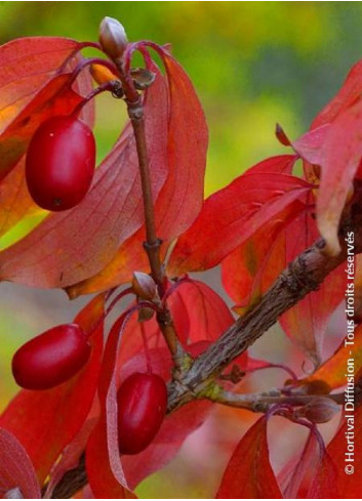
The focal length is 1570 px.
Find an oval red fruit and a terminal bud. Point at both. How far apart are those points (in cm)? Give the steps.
Oval red fruit: pixel (61, 163), depth ≈ 27.2 cm
Terminal bud: pixel (113, 38), depth ≈ 27.2 cm
Offset across the image ≈ 2.3 cm
Depth offset = 27.2 - 27.2 = 0.0 cm
Straight-line distance = √(offset across the image² + depth offset²) = √(2.3² + 0.0²) = 2.3 cm
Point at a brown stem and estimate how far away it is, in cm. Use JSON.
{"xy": [149, 211], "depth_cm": 28.4}
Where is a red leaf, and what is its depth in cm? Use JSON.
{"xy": [174, 188], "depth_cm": 29.3}
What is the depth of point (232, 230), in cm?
29.0
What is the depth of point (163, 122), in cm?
29.5
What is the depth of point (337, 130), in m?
0.250
